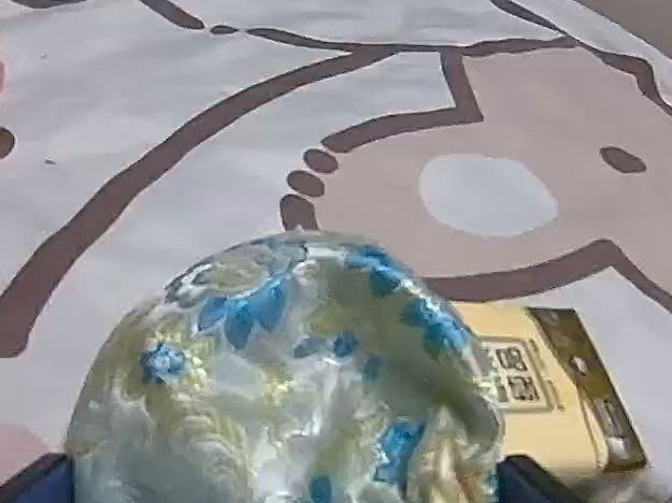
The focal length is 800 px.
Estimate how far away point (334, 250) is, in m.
0.144
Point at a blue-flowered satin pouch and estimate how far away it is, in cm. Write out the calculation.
Location: (276, 449)
Endpoints: (75, 499), (498, 411)
Apparent span = √((498 - 75)² + (499 - 411)²) = 432 px
Real span ≈ 7.3 cm
Depth = focal length · real span / apparent span = 800 · 7.3 / 432 = 13.5 cm
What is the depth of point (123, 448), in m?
0.130
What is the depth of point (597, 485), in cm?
18.1
